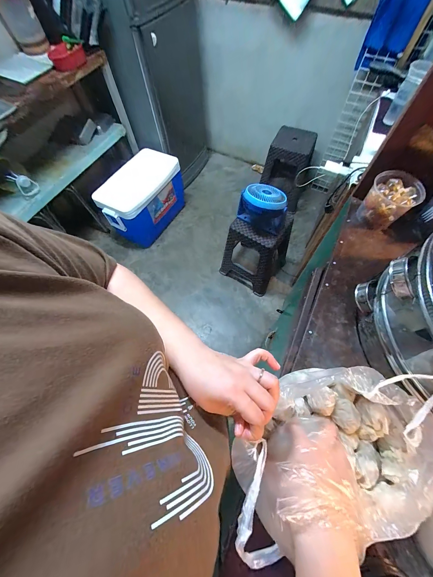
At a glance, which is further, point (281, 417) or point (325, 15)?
point (325, 15)

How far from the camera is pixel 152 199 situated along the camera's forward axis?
60.55 inches

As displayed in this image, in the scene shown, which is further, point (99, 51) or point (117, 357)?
point (99, 51)

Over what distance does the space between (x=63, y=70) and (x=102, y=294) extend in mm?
1709

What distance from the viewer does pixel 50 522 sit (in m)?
0.122

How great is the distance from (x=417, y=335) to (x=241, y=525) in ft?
1.467

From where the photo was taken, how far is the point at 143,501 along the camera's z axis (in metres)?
0.153

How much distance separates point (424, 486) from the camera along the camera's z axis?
0.259 m

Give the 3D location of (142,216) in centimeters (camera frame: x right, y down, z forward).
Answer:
(-54.7, -53.5, 166.0)

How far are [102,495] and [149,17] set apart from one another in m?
1.732

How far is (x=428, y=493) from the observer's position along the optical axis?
0.832 ft

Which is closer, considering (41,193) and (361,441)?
(361,441)

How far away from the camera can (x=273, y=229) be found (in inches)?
46.60

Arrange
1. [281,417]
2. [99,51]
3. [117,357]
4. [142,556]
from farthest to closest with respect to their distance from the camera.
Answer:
[99,51]
[281,417]
[117,357]
[142,556]

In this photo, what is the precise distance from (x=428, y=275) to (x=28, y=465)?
49.1 cm

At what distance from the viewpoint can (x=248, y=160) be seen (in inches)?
87.32

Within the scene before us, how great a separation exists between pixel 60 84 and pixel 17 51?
0.457 metres

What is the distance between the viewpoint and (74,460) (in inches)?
5.53

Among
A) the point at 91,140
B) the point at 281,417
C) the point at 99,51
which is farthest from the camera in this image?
the point at 91,140

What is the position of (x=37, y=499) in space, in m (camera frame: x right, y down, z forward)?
(-0.095, 0.113, 0.119)

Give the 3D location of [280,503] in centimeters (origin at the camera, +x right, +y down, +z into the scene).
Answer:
(6.2, 20.7, 21.5)

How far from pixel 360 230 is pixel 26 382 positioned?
734mm

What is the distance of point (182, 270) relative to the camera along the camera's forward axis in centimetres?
170.0
